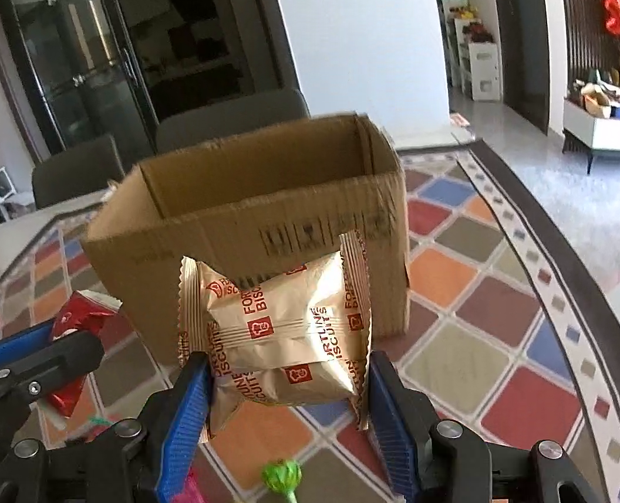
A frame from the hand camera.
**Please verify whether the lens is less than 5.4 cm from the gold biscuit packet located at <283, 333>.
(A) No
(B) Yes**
A

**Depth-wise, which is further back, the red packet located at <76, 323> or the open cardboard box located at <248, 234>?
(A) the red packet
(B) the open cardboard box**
B

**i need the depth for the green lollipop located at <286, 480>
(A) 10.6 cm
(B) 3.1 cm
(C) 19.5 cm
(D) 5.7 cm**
C

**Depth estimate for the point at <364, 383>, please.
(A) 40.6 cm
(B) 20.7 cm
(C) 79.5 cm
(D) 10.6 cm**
D

